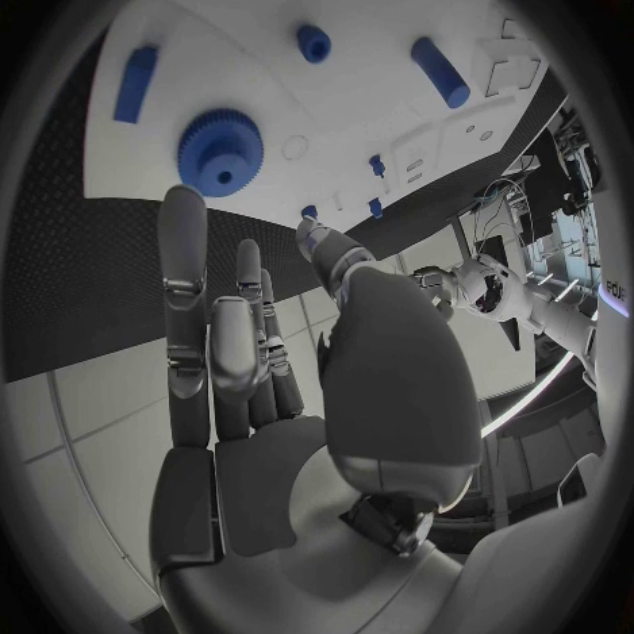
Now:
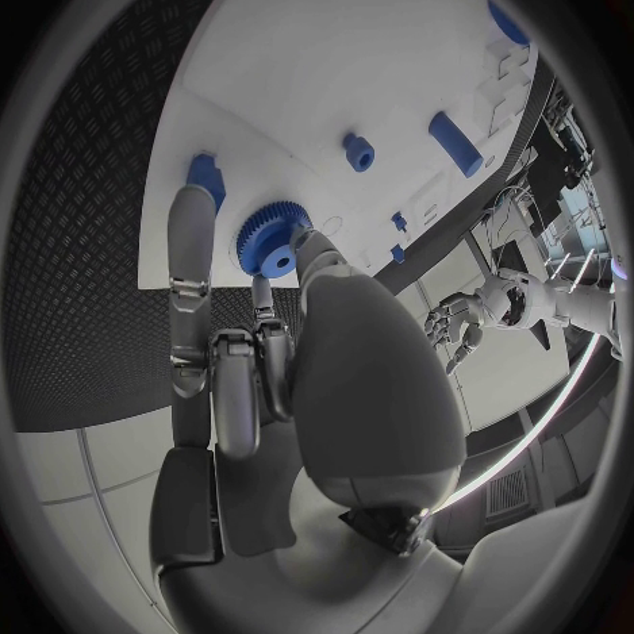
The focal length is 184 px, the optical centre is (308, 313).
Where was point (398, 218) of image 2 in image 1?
[376, 161]
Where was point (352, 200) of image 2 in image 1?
[318, 121]
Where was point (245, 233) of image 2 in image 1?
[186, 135]
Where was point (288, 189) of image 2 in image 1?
[240, 94]
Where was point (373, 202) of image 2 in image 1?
[346, 131]
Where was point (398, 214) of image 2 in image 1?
[376, 157]
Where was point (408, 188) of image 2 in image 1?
[389, 128]
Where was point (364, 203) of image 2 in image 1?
[334, 129]
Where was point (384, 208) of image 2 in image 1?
[359, 142]
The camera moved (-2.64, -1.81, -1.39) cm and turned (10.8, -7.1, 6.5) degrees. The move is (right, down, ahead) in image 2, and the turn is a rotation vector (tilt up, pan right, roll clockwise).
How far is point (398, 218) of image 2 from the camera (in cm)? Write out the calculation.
Same point in image 1: (376, 161)
Lens distortion: too large to triangulate
Depth ≈ 19.7 cm
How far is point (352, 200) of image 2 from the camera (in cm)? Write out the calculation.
Same point in image 1: (318, 121)
Lens distortion: too large to triangulate
Depth ≈ 14.3 cm
